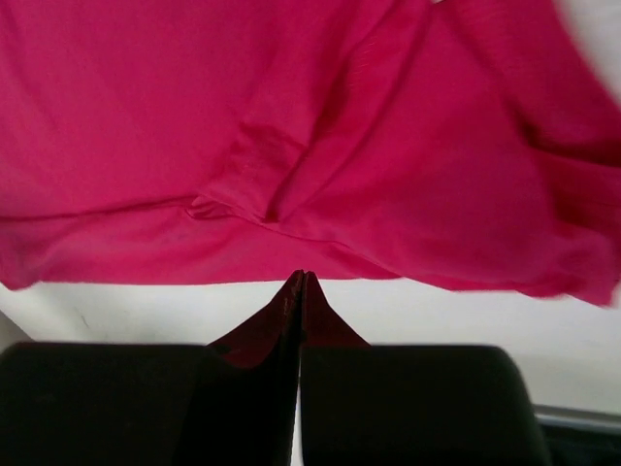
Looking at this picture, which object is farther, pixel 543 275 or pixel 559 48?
pixel 543 275

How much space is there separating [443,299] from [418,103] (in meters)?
0.120

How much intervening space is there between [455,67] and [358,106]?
40 mm

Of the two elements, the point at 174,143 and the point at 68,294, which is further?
the point at 68,294

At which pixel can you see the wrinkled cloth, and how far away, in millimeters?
(291, 116), 172 millimeters

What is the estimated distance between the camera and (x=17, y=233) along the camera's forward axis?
1.319 ft

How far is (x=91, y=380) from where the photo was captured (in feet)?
0.106

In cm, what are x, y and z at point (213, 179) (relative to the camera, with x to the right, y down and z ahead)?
(-5.7, -2.8, 20.7)

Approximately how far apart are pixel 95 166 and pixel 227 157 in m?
0.138

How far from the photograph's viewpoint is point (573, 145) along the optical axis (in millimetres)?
141

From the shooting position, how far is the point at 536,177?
0.149m

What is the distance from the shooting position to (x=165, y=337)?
1.379 ft

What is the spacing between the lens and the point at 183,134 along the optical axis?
8.65 inches

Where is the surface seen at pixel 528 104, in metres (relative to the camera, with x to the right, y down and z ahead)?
(0.077, -0.046, 0.139)

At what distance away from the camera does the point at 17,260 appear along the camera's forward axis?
0.440 meters

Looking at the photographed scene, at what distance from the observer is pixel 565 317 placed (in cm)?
19.5

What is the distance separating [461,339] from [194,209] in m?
0.184

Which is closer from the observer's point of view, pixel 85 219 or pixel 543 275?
pixel 543 275
